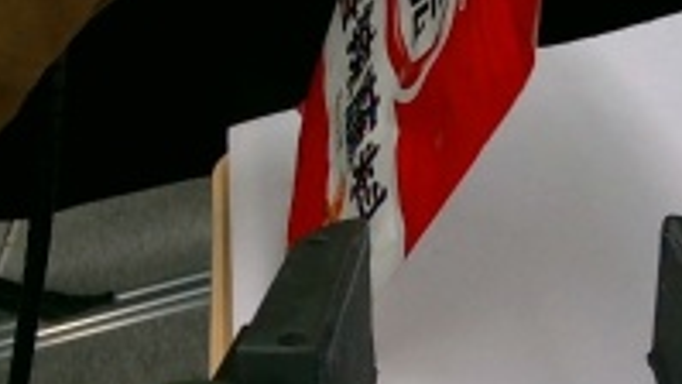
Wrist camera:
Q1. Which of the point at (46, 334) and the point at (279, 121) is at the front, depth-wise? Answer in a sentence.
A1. Measured from the camera, the closer of the point at (46, 334) and the point at (279, 121) is the point at (279, 121).

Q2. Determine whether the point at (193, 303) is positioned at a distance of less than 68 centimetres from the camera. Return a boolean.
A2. False

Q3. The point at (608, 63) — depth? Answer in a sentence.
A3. The point at (608, 63) appears at a camera distance of 39.5 centimetres.

